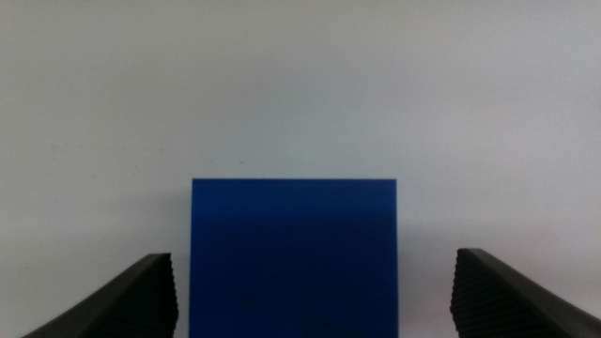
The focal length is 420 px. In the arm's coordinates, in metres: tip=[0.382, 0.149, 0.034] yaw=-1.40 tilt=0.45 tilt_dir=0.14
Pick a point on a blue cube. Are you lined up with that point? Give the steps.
Blue cube: pixel (293, 253)
Spot straight below the gripper: (320, 285)
Error right in the picture: about -0.007 m
Error up in the picture: about 0.010 m
Picture right, in the arm's axes = (cos(yaw), sin(yaw)) = (cos(-1.40), sin(-1.40)) = (0.170, -0.985)
Picture up, in the arm's axes = (-sin(yaw), cos(yaw)) = (0.985, 0.170)
Move = error right * picture right + error up * picture up = -0.007 * (0.170, -0.985) + 0.010 * (0.985, 0.170) = (0.009, 0.009) m
Goal = tip + move = (0.382, 0.149) + (0.009, 0.009) = (0.391, 0.158) m
Length of the move = sqrt(0.009^2 + 0.009^2) = 0.013 m
Lined up (within 0.02 m)? 0.013 < 0.02, so yes
